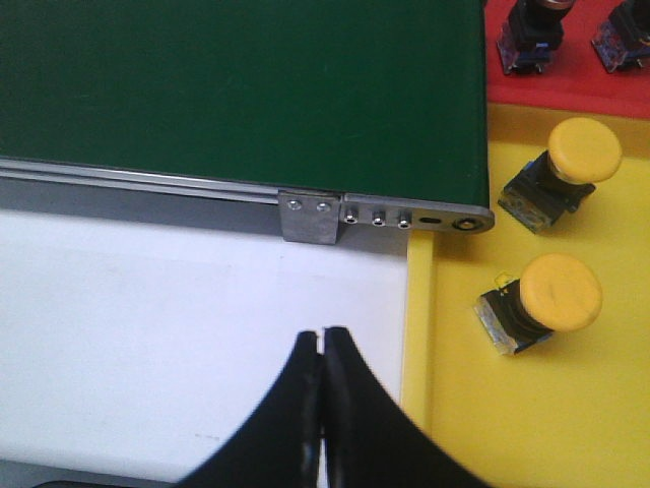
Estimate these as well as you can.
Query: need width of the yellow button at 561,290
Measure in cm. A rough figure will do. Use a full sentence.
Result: For the yellow button at 561,290, the width is 4cm.
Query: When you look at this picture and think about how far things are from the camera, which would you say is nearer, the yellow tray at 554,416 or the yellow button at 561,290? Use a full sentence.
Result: Of the yellow tray at 554,416 and the yellow button at 561,290, the shallower in depth is the yellow button.
